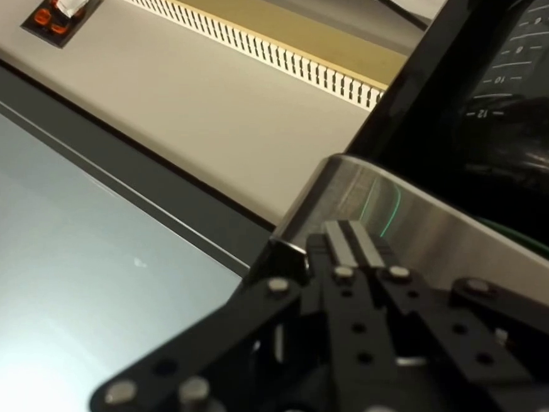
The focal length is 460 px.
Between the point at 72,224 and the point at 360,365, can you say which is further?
the point at 72,224

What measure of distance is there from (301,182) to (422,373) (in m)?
0.509

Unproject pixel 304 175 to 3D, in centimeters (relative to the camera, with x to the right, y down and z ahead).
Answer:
(3.9, -3.9, 60.3)

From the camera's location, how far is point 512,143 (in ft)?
0.709

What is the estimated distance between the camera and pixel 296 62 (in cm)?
63.4

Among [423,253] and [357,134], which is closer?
[423,253]

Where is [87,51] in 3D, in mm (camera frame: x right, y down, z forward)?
(-310, -256, 753)

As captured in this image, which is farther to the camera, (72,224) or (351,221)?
(72,224)

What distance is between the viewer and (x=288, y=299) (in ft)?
0.381

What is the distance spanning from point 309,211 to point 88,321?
0.608 m

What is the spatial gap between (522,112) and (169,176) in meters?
0.484

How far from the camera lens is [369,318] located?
4.06 inches

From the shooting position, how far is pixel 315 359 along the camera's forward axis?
0.427ft

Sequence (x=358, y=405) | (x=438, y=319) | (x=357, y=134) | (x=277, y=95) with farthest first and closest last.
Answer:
(x=277, y=95)
(x=357, y=134)
(x=438, y=319)
(x=358, y=405)

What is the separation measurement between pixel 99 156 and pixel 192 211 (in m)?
0.173

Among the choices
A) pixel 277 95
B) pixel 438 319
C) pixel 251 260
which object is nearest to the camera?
pixel 438 319

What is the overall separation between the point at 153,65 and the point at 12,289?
1.414 ft

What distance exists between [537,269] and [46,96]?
2.443 feet

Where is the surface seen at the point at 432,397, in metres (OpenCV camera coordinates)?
(0.030, 0.036, 0.089)

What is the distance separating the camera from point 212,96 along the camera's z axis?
675 millimetres

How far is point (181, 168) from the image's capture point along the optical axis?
2.091 ft

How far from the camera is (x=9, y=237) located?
0.781 metres

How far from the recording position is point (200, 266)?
2.249ft
